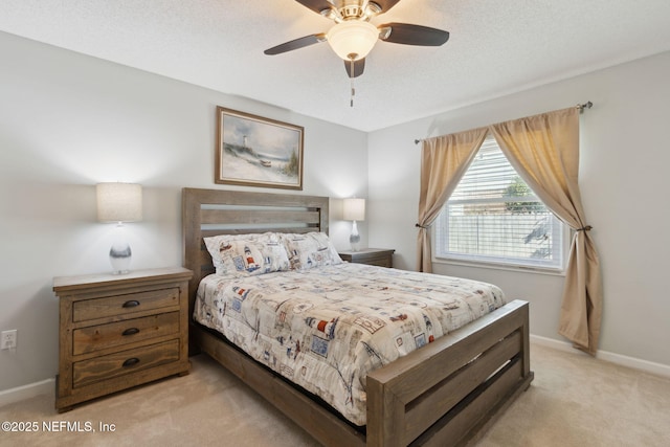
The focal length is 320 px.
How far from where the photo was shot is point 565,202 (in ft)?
9.09

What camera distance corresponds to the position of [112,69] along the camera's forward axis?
2549 millimetres

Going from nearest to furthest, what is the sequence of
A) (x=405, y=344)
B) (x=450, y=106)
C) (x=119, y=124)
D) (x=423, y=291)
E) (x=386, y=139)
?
(x=405, y=344) → (x=423, y=291) → (x=119, y=124) → (x=450, y=106) → (x=386, y=139)

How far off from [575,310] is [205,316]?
3137 mm

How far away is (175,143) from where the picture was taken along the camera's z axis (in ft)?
9.44

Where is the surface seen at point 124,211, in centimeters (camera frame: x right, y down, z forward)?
(-154, -8, 231)

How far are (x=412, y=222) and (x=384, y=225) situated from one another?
463mm

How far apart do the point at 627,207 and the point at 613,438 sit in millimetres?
1760

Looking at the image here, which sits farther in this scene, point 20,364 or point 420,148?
point 420,148

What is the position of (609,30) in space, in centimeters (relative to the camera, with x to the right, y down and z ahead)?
(186, -130, 214)

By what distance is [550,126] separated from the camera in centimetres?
287

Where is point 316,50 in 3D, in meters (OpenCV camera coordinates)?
(-0.14, -1.30, 2.39)

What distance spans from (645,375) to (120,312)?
387 cm

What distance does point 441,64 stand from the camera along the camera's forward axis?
8.49 ft

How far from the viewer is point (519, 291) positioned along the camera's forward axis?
10.4 ft

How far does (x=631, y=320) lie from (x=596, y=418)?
1123mm

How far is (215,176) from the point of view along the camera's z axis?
312 cm

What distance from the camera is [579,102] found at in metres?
2.79

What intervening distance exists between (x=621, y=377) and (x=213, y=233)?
11.6ft

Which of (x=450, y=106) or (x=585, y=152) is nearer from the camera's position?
(x=585, y=152)

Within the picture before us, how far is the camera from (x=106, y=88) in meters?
2.52

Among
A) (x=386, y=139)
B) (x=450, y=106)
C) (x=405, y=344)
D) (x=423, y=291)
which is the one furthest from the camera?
(x=386, y=139)
